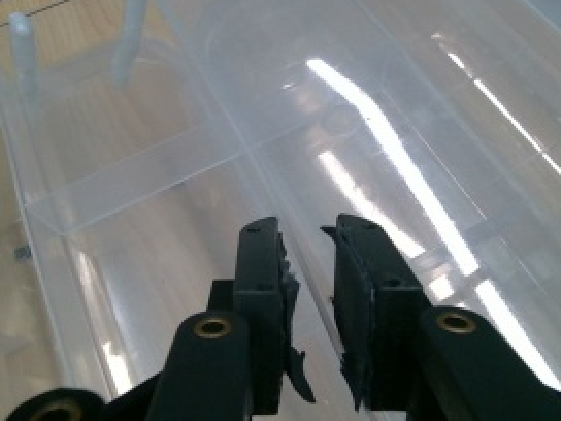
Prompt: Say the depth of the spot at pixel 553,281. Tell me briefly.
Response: The range from the camera to the spot at pixel 553,281 is 289 millimetres.

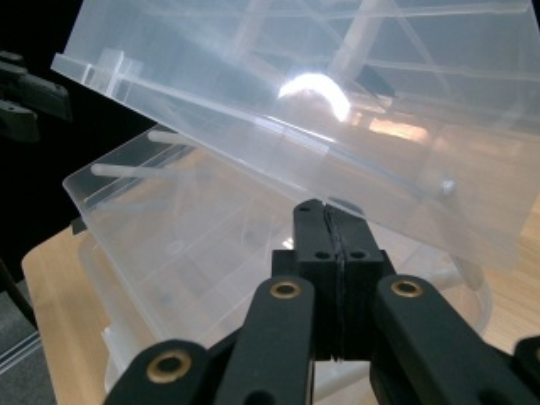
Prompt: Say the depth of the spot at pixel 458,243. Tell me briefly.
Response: The range from the camera to the spot at pixel 458,243 is 120 millimetres.

